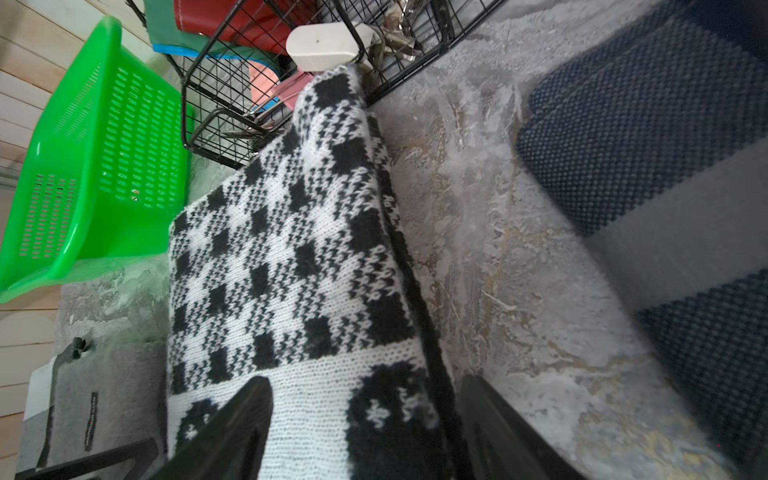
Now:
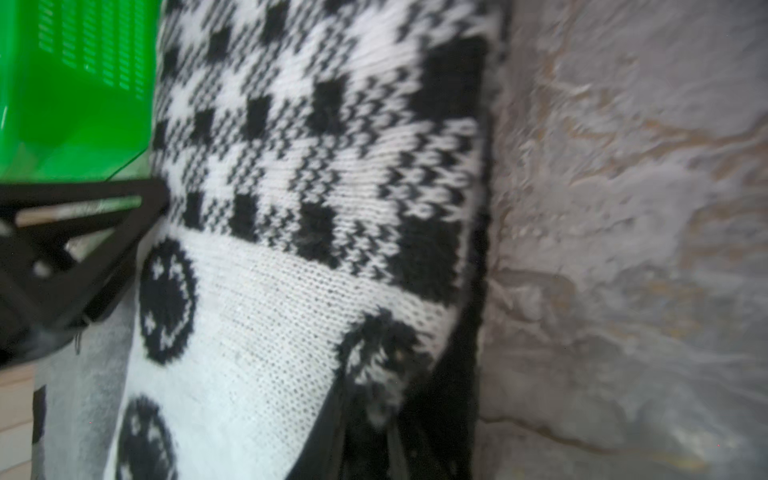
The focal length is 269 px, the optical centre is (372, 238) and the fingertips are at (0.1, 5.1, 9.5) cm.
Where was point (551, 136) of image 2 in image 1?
[493, 335]
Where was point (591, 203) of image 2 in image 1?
[521, 392]
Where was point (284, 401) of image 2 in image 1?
out of view
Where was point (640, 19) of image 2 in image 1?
[542, 272]
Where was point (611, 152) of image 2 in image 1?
[530, 358]
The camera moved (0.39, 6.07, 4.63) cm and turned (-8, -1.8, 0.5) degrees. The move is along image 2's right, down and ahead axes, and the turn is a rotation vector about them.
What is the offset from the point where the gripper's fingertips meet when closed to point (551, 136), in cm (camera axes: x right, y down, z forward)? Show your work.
In image 1: (493, 335)
Lens distortion: small, but non-square pixels can throw off triangulation
Estimated depth ≈ 9.6 cm
Right of the camera ≈ 6.4 cm
Down from the camera ≈ -3.4 cm
From the fingertips = (right, down, depth) - fingertips = (6.4, -3.4, 9.6) - (0.1, 5.1, 9.5) = (6.3, -8.5, 0.1) cm
Is that point where the fingertips would close? no
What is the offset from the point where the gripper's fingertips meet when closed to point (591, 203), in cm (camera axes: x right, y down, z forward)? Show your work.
In image 1: (521, 392)
Lens distortion: small, but non-square pixels can throw off triangulation
Estimated depth ≈ 8.8 cm
Right of the camera = (x - centre x) · depth / focal length = (591 - 372) · 8.8 / 269 = 7.2 cm
Down from the camera = (y - centre y) · depth / focal length = (203 - 238) · 8.8 / 269 = -1.1 cm
From the fingertips = (right, down, depth) - fingertips = (7.2, -1.1, 8.8) - (0.1, 5.1, 9.5) = (7.1, -6.2, -0.7) cm
Is that point where the fingertips would close? no
